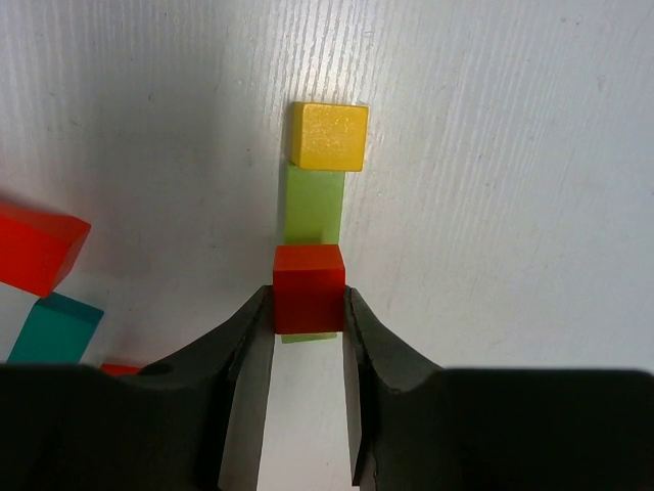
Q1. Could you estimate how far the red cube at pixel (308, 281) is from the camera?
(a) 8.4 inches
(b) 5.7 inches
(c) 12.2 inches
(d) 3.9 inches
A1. b

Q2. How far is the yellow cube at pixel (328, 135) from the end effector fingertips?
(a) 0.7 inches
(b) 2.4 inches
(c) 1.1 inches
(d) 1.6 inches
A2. b

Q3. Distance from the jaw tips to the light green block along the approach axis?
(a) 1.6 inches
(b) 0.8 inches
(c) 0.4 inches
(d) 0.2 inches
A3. a

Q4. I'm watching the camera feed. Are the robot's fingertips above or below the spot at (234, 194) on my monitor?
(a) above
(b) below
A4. b

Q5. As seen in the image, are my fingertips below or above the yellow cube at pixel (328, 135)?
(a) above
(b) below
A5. b

